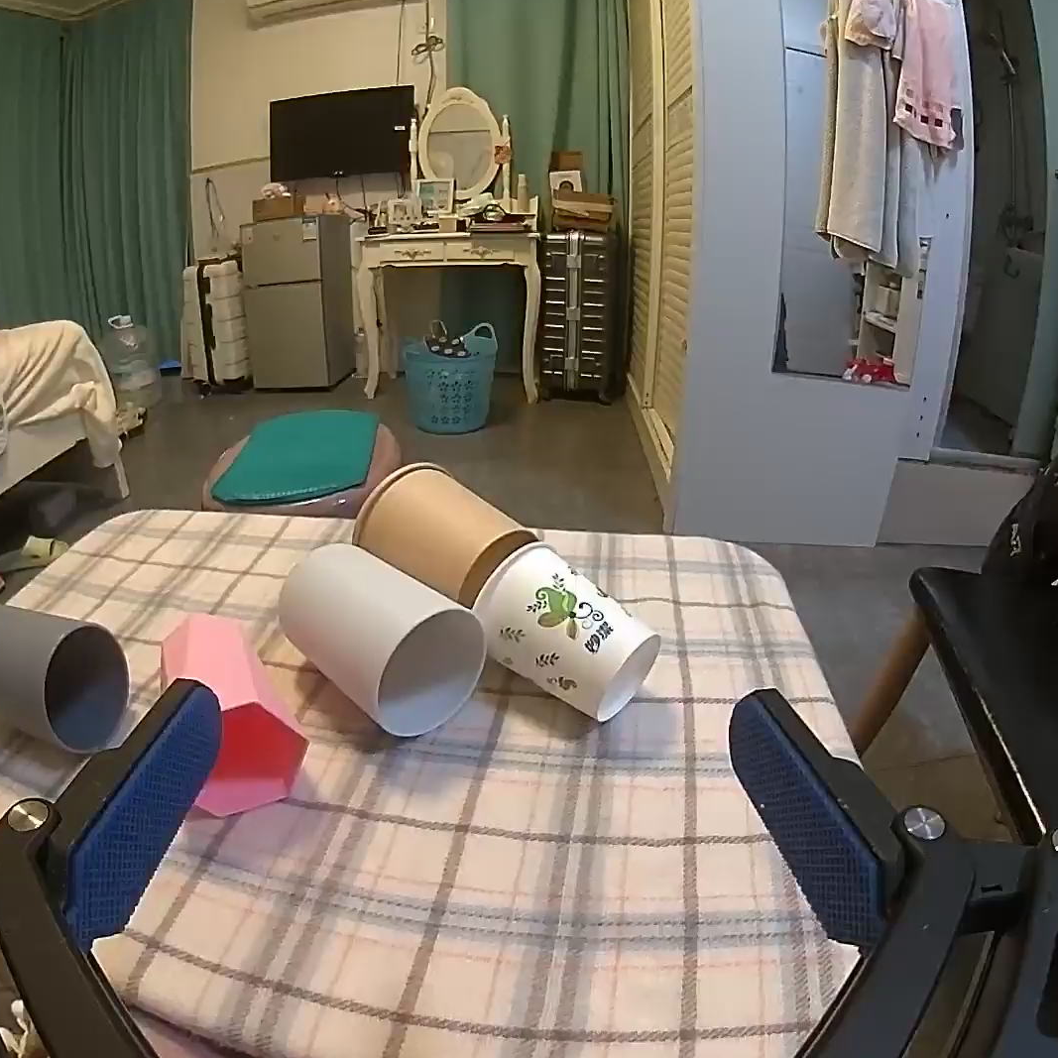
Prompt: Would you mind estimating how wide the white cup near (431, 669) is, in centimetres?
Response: Approximately 6.4 cm.

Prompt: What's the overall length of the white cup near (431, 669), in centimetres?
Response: Estimated 11.4 cm.

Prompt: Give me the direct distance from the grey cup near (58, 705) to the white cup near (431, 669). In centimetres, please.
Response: It's about 22.3 cm.

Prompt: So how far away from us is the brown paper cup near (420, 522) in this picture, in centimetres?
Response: It's about 35.2 cm away.

